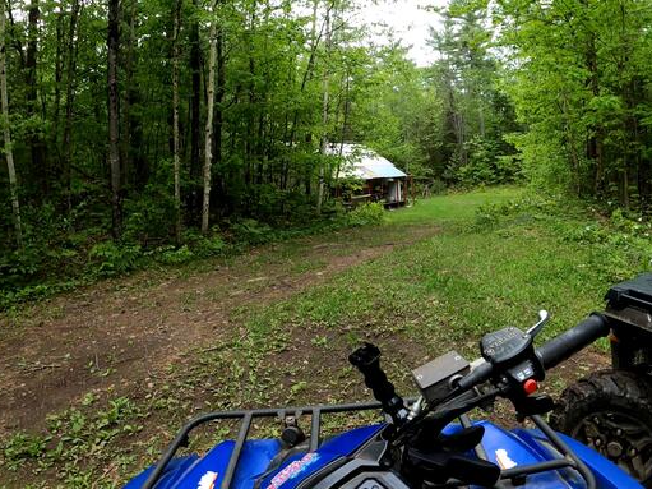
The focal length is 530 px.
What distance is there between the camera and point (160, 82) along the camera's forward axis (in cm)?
1359

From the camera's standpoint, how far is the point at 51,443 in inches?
175

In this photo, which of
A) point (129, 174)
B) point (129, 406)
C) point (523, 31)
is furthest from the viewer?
point (129, 174)

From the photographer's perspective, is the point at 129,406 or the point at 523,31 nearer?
the point at 129,406

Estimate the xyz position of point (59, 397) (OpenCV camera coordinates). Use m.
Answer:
(-2.62, 1.51, 5.30)

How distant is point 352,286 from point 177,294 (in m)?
2.96

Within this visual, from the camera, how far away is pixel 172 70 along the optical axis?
12836 mm

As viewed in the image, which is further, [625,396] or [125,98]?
[125,98]

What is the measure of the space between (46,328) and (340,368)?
15.3 ft

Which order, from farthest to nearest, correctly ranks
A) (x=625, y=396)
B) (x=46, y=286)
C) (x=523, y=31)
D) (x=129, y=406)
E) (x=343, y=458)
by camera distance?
(x=523, y=31) > (x=46, y=286) > (x=129, y=406) > (x=625, y=396) > (x=343, y=458)

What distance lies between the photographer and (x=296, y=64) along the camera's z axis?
16.3 metres

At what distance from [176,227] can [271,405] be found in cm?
797

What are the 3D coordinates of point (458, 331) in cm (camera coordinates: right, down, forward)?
(142, 93, 568)

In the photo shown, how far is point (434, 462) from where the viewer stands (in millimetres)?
1365

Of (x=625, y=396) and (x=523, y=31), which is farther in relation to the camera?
(x=523, y=31)

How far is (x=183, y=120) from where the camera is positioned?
1532 cm

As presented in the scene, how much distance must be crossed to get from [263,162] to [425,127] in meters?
30.7

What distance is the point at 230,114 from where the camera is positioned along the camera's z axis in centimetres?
1436

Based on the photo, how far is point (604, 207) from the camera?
1269 cm

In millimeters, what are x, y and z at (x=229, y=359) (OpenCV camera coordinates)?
(-1016, 1204, 5604)

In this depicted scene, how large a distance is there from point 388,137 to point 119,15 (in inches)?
517

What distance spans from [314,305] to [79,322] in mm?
3426

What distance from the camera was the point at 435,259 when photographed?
31.1 feet
